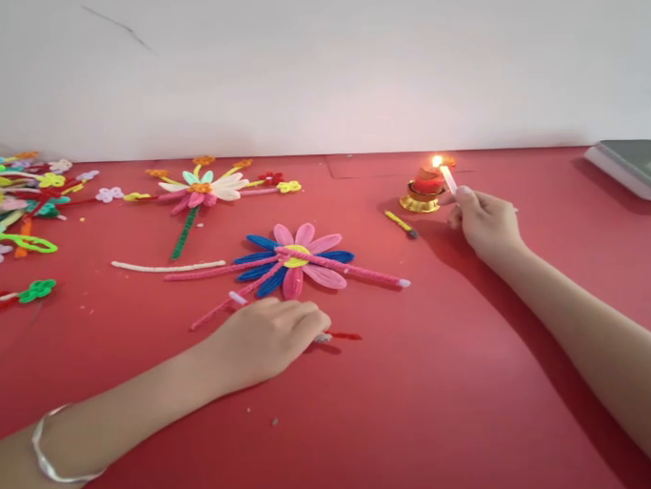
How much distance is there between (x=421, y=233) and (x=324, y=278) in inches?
6.43

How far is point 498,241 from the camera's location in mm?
358

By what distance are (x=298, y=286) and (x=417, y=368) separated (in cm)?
14.2

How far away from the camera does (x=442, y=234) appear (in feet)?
1.417

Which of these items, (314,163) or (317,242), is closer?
(317,242)

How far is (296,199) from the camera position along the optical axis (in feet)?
1.531

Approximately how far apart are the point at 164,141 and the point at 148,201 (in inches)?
7.25

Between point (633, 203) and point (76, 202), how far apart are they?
81.9 cm

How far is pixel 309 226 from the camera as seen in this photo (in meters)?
0.408

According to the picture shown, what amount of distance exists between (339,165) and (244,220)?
0.230 meters

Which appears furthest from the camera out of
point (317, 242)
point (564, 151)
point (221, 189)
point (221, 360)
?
point (564, 151)

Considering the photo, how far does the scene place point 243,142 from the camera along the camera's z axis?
0.532m

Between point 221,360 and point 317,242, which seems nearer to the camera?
point 221,360

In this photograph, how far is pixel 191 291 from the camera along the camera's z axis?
0.339m

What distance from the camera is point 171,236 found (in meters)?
0.398

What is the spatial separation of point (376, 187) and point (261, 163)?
0.690ft

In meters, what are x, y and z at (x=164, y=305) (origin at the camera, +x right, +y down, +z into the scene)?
(-0.178, 0.090, 0.325)

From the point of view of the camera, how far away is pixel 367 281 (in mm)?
361

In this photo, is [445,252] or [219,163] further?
[219,163]

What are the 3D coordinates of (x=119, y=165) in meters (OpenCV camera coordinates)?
(-0.396, -0.201, 0.523)

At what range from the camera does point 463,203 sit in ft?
1.272

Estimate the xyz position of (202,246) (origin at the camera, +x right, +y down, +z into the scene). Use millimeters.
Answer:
(-162, 5, 386)

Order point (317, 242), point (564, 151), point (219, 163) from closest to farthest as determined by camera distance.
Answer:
1. point (317, 242)
2. point (219, 163)
3. point (564, 151)
